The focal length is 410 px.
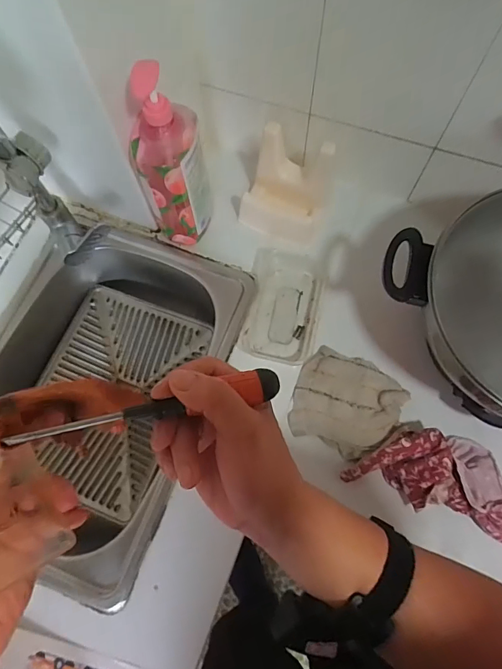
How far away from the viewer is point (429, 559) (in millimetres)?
305

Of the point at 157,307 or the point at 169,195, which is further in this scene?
the point at 157,307

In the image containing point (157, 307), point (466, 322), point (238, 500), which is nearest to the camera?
point (238, 500)

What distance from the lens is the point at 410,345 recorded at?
63.1 cm

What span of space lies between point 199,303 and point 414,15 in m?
0.54

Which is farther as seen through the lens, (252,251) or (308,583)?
(252,251)

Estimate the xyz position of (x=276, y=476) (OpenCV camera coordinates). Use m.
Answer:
(0.018, 0.100, 0.287)

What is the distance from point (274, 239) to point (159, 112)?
284mm

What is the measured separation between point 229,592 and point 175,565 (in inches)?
3.67

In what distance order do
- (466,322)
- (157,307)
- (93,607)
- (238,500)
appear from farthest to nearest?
(157,307), (466,322), (93,607), (238,500)

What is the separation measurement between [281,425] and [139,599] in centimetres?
30.4

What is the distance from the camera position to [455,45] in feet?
1.58

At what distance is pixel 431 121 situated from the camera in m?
0.56

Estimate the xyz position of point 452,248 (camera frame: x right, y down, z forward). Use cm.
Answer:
(32.5, -13.8, 65.6)

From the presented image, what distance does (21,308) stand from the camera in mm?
676

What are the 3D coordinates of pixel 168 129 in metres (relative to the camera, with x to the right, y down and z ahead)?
(-0.109, -0.269, 0.533)

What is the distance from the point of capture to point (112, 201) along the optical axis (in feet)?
2.22

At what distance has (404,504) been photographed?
1.869ft

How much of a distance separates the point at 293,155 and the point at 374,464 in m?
0.53

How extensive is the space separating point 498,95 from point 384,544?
1.764 feet

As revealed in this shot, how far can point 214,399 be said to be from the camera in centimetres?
27.6

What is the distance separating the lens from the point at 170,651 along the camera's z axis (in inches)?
20.77

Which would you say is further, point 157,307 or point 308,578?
point 157,307
